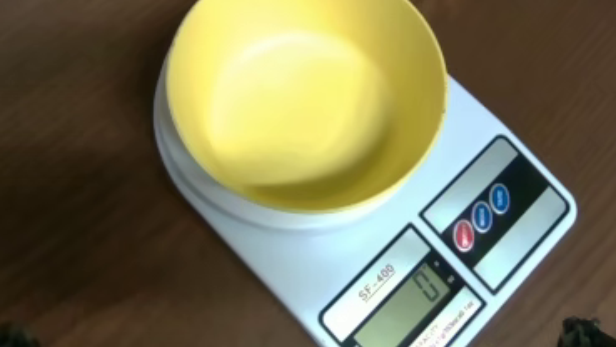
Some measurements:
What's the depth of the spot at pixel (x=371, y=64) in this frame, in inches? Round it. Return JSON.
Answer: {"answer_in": 11}
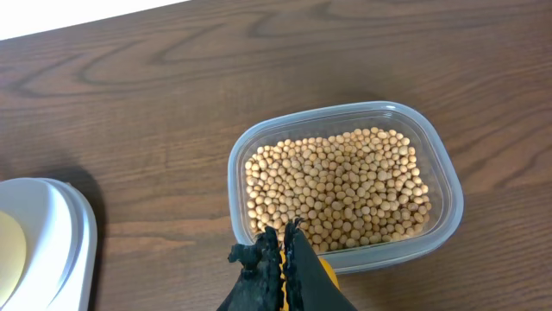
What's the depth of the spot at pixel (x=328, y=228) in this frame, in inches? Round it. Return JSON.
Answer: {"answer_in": 8}
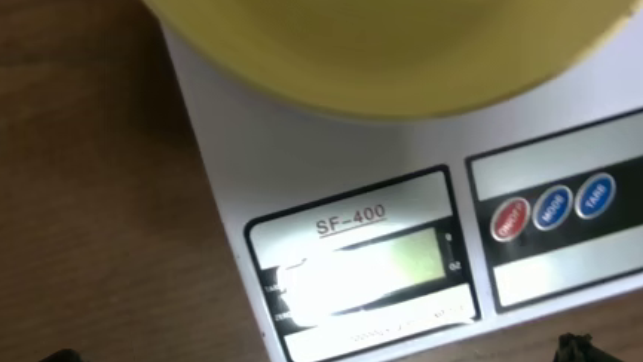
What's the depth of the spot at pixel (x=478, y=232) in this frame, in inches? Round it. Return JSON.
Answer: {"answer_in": 6}
